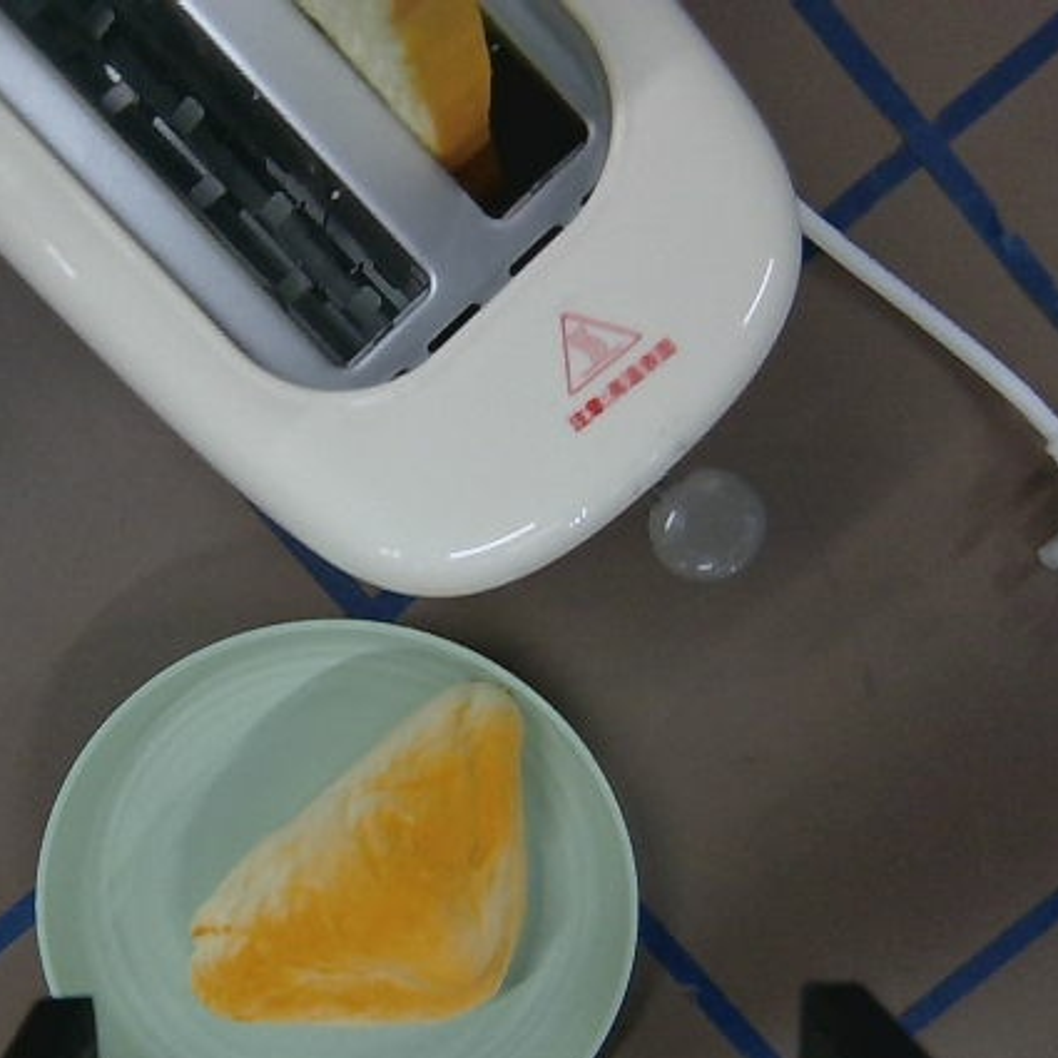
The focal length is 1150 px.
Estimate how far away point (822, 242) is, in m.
0.368
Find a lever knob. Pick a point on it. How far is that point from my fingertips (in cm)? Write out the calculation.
Where the fingertips would meet: pixel (443, 1022), depth ≈ 16.0 cm
Lever knob: pixel (710, 526), depth ≈ 38.3 cm
Ahead = object depth − fingertip depth = 38.3 − 16.0 = 22.3 cm
Right of the fingertips ≈ 10.4 cm
Down from the fingertips ≈ -8.1 cm
Total distance = √(ahead² + right² + down²) = √(22.3² + 10.4² + (-8.1)²) = 25.9 cm
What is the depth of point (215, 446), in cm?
24.5
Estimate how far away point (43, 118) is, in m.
0.224
